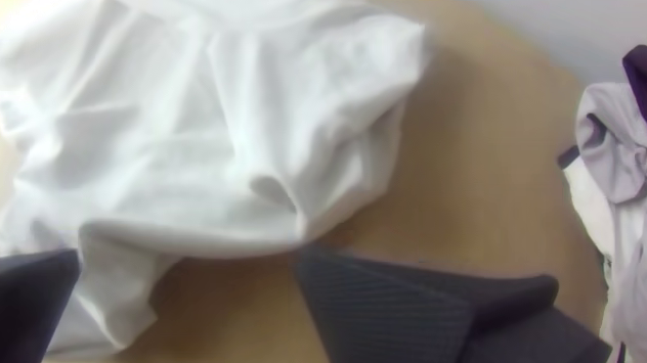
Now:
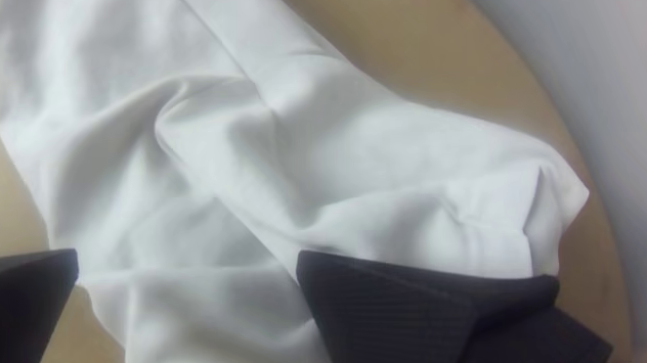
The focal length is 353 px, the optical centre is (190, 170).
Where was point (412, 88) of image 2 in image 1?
out of view
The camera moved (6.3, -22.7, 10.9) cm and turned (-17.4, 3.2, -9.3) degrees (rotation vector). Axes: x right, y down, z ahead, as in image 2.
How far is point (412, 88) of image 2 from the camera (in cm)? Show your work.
In image 1: out of view, so can't triangulate
Depth ≈ 17.8 cm
